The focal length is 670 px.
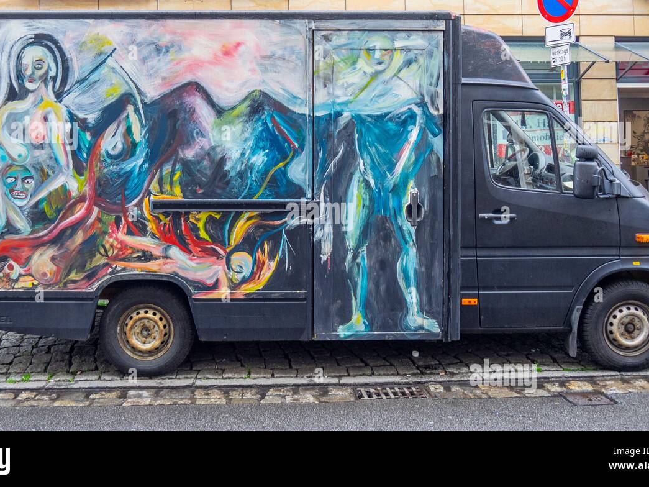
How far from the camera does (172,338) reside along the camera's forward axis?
575 centimetres

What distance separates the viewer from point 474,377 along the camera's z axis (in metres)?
5.81

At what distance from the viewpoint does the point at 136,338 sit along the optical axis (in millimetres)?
5770

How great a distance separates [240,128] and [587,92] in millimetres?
9285

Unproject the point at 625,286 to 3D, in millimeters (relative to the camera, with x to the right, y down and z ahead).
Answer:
(2608, 368, 5839)

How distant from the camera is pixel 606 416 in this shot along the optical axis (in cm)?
487

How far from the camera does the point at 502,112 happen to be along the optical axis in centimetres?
578

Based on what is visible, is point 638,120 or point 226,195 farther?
point 638,120

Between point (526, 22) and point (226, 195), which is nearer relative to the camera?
point (226, 195)

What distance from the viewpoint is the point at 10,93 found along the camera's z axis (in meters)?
5.47

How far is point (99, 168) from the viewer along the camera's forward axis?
5.50 meters

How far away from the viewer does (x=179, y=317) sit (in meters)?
5.69

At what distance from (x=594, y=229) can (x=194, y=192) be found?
11.1 ft

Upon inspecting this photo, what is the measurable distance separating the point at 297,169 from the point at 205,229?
91cm

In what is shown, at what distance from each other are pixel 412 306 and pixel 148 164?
8.18 feet

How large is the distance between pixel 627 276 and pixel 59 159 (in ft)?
16.2

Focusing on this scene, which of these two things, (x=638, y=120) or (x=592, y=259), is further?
(x=638, y=120)

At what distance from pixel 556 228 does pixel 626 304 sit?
0.94 m

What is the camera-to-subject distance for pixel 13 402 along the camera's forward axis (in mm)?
5276

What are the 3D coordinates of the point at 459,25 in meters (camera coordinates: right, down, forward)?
(1.14, -1.84, 5.66)

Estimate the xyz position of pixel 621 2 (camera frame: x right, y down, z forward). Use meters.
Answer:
(5.63, -4.55, 12.75)
